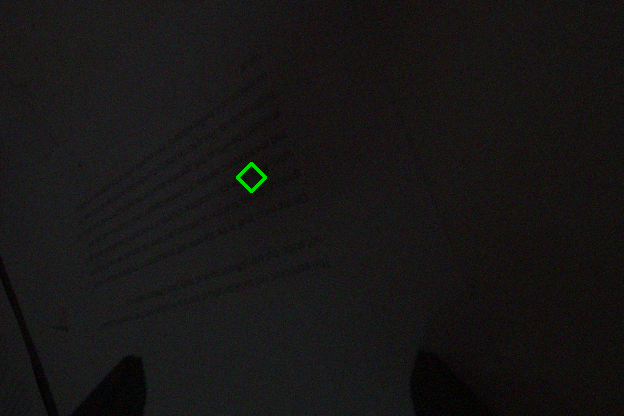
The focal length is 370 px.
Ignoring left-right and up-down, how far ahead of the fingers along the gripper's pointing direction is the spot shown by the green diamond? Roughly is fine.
approximately 2 inches
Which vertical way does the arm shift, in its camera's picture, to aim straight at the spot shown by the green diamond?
up
